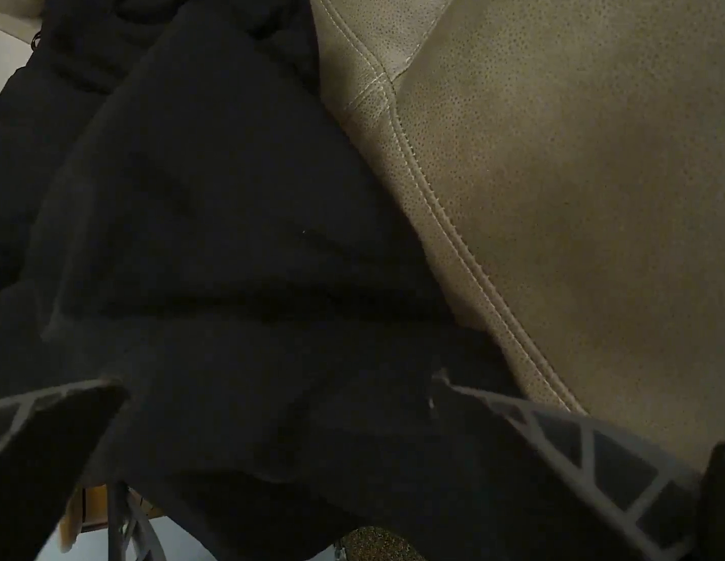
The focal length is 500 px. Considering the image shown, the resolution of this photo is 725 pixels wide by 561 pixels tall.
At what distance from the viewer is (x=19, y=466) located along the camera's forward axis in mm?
73

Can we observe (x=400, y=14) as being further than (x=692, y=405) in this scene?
Yes

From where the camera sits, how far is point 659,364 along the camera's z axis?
17.4cm

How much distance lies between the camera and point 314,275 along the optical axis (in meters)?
0.220

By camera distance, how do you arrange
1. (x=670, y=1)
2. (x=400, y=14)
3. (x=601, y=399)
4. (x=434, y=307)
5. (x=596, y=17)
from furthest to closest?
(x=400, y=14) → (x=434, y=307) → (x=601, y=399) → (x=596, y=17) → (x=670, y=1)

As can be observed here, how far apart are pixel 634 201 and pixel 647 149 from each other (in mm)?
17

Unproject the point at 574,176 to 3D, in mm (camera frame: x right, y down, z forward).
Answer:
(77, -37, 182)

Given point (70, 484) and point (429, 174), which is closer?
point (70, 484)

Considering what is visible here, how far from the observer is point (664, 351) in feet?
0.563

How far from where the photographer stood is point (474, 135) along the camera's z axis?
0.704 feet

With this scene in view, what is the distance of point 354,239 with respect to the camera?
0.229 metres

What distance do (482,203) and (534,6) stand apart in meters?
0.079

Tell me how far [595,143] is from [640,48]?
1.34 inches

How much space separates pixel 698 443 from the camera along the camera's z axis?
17.0 centimetres

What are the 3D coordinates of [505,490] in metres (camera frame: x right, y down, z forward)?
(0.027, 0.039, 0.093)

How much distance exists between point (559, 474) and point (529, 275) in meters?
0.134

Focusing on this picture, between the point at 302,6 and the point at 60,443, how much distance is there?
0.315 meters

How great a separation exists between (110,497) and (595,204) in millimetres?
237

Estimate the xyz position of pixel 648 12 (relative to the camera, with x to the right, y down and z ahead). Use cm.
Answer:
(9.4, -8.5, 15.2)

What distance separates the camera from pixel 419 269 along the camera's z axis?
0.234 m

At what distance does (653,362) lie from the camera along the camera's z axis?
17.5 centimetres

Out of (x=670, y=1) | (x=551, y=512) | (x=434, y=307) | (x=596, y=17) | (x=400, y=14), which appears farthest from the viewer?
(x=400, y=14)

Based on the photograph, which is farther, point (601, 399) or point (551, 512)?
point (601, 399)
